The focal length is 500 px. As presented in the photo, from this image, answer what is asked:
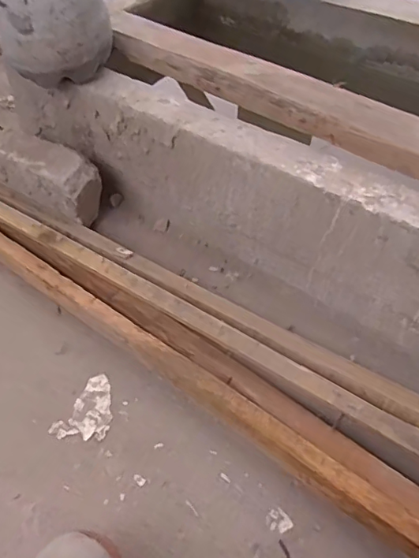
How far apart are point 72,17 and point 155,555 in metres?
0.972

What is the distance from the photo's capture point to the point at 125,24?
116.4 centimetres

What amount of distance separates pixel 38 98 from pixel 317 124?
720 mm

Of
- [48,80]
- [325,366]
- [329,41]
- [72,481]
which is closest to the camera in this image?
[72,481]

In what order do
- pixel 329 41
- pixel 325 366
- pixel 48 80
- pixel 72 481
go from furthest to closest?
pixel 329 41 > pixel 48 80 > pixel 325 366 > pixel 72 481

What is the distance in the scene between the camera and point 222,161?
0.968 meters

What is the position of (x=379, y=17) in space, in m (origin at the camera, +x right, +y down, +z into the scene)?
(0.459, -0.712, 1.356)

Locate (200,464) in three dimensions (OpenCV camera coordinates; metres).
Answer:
(-0.017, 0.318, 0.894)

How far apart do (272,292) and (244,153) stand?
1.052 ft

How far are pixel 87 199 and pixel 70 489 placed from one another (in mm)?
619

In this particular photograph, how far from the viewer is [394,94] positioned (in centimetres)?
141.7

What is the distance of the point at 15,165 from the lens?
114.6cm

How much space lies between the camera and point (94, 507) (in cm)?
83.9

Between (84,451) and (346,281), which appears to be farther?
(346,281)

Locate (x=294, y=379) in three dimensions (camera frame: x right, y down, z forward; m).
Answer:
(0.145, 0.171, 0.894)

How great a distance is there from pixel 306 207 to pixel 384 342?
0.323 metres

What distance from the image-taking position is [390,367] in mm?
1042

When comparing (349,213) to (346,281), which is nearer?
(349,213)

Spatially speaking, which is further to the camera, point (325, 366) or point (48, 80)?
point (48, 80)

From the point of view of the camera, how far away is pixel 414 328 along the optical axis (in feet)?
3.204

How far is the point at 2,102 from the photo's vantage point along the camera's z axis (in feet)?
5.124

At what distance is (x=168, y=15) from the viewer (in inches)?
59.78

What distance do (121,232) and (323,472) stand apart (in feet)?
2.296
